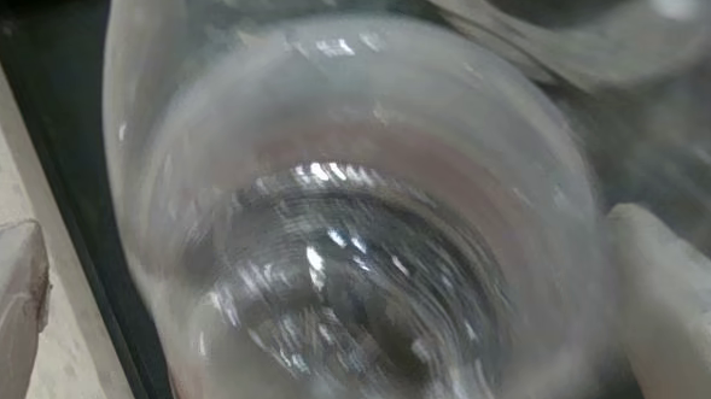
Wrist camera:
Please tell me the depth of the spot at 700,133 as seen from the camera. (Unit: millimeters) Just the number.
283
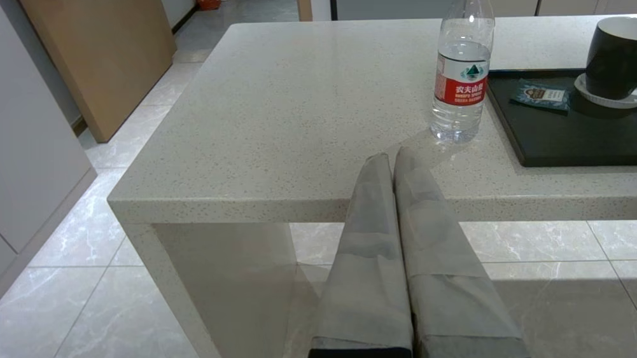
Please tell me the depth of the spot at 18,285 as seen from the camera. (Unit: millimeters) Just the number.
1561
